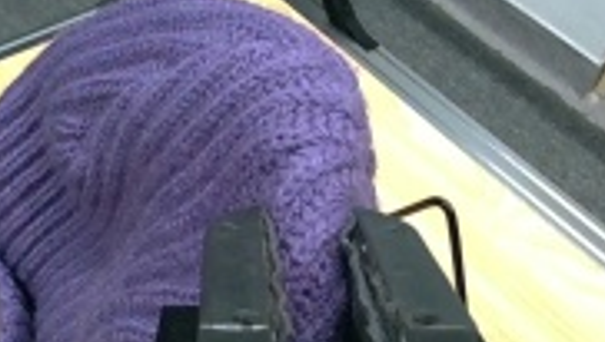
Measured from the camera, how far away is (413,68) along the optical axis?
148.4 centimetres

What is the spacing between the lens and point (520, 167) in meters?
1.328

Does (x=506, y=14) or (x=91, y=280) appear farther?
(x=506, y=14)

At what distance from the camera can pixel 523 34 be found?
1.533 meters

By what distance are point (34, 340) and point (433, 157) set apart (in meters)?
0.366

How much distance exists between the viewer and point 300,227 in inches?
4.15

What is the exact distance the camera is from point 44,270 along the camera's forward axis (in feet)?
0.589

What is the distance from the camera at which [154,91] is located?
14.2 centimetres

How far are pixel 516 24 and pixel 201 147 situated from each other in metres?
1.508

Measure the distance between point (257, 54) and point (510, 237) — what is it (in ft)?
1.203

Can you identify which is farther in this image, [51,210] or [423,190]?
[423,190]

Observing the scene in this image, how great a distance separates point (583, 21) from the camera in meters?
1.440

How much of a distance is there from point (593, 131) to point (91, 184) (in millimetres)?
1396

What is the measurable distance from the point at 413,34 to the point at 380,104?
1.063 m

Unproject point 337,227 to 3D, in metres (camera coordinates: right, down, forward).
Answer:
(0.005, 0.009, 0.108)

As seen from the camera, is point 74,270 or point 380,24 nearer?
point 74,270

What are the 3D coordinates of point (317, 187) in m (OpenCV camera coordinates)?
(0.002, 0.003, 0.112)

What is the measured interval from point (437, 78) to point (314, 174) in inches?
54.89

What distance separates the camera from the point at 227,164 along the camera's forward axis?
12.4cm

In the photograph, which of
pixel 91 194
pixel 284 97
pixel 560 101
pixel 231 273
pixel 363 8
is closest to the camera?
pixel 231 273

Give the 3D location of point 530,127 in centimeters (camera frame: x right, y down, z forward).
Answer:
(42.5, -7.9, 140.9)

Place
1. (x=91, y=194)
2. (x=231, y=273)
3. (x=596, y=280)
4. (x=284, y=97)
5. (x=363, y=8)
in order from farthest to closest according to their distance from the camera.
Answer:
(x=363, y=8), (x=596, y=280), (x=91, y=194), (x=284, y=97), (x=231, y=273)

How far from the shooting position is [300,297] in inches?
3.80
